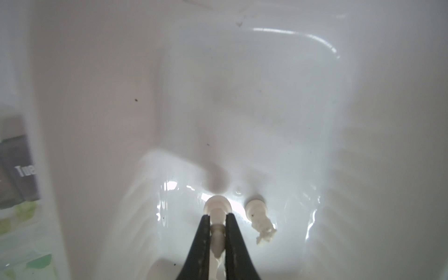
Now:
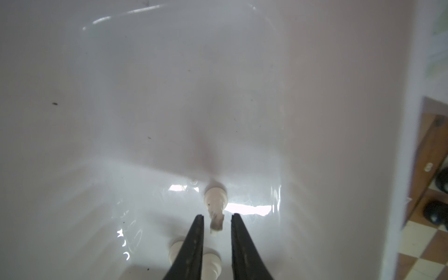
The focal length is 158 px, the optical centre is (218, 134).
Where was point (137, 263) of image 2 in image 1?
[166, 257]
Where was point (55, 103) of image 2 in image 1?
[136, 100]
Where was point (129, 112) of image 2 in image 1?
[195, 118]
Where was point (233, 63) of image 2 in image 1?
[300, 93]
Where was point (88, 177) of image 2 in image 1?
[144, 172]
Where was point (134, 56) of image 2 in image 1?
[213, 68]
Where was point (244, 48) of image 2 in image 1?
[314, 81]
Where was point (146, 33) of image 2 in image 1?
[230, 51]
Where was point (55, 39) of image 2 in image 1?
[150, 41]
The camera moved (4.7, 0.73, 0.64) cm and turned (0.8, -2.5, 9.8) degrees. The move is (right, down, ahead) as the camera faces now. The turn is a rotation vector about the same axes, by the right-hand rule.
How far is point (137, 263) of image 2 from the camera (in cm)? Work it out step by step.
Same point in image 1: (166, 257)
Lens distortion: small, but non-square pixels can throw off triangulation
Depth by eye ≈ 13.5 cm
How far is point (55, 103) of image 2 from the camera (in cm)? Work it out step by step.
Same point in image 1: (136, 100)
Lens distortion: small
Without the rotation = (136, 100) rotated by (-0.8, 2.5, -9.8) degrees = (140, 117)
Disparity in x = 140 - 55 = 85 px
Pixels from centre = 140 - 218 = -78 px
Depth = (focal length * move right - pixels from centre * move ahead) / disparity = (158 * 4.7 - (-78) * 0.64) / 85 = (742.6 - (-49.92)) / 85 = 792.52 / 85 = 9.3 cm
